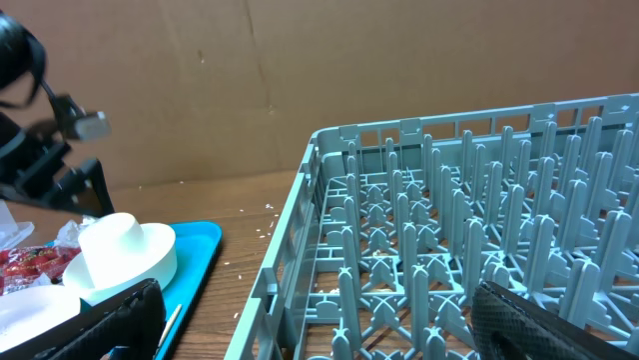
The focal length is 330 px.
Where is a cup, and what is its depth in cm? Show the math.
Position in the image: (125, 251)
Edge pixels: (70, 264), (175, 243)
Apparent span = √((175 - 70)² + (264 - 243)²) = 107 px
Actual span ≈ 11.5 cm
Depth = focal length · actual span / apparent span = 330 · 11.5 / 107 = 35.5 cm
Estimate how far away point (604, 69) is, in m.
0.53
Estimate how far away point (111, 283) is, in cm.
33.7
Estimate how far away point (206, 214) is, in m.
0.54
